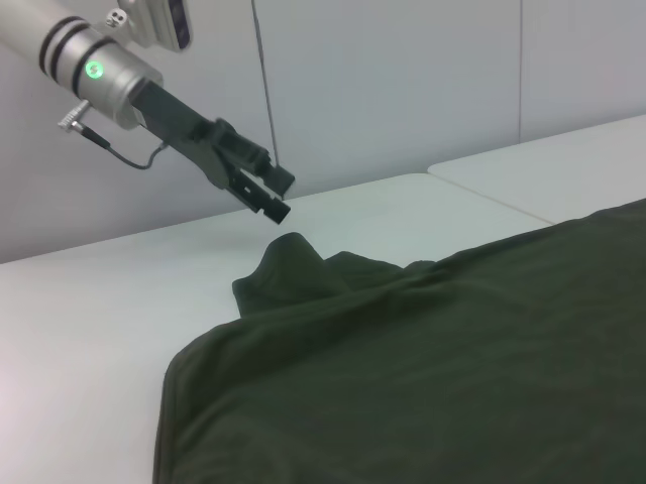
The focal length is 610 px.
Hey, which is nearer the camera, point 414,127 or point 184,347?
point 184,347
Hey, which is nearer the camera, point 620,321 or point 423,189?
point 620,321
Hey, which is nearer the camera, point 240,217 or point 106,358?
point 106,358
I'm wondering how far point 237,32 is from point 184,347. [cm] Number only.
45.3
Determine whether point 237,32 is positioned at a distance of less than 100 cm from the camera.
yes
